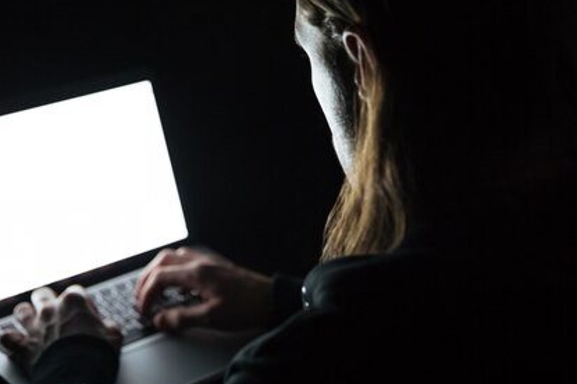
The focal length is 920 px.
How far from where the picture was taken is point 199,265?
45.7 inches

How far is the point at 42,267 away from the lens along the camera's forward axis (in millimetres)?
1204

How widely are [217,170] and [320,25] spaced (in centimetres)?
60

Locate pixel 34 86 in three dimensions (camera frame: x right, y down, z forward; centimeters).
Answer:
(-34, -14, 122)

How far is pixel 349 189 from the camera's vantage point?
89 centimetres

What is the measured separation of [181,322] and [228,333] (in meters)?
0.06

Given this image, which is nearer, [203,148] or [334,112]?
[334,112]

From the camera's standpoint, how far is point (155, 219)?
1.29 m

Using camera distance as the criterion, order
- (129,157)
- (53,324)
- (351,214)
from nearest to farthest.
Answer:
(351,214) → (53,324) → (129,157)

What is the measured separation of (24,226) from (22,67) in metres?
0.21

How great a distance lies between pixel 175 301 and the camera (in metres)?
1.21

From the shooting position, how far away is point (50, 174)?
1214 mm

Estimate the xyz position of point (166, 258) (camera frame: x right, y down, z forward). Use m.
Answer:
(-0.16, 0.09, 1.19)

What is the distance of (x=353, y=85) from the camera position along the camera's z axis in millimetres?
852

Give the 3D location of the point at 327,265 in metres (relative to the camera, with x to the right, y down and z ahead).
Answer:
(0.03, 0.06, 0.70)

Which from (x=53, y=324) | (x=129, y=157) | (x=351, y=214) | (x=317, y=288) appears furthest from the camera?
(x=129, y=157)

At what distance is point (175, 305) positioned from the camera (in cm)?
119

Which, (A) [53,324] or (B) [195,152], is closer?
(A) [53,324]

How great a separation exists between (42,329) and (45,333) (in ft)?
0.04

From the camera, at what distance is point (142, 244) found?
128 cm

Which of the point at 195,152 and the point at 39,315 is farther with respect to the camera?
the point at 195,152

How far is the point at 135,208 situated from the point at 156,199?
37mm

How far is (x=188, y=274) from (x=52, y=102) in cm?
29
